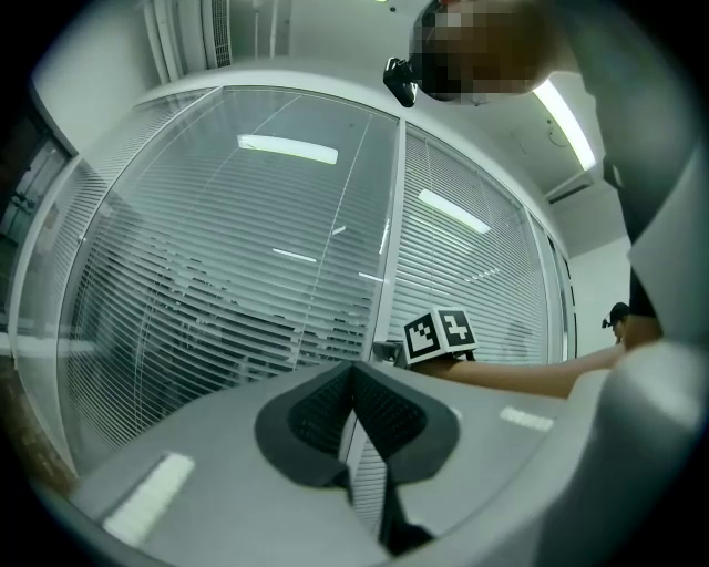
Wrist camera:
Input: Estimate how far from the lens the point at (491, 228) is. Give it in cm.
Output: 64.2
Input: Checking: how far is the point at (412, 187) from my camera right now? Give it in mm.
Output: 557
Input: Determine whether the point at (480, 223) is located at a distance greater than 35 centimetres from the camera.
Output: yes
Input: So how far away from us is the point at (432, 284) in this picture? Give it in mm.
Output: 470
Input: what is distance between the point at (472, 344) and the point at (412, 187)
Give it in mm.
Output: 575
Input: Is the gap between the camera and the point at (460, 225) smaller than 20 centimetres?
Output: no
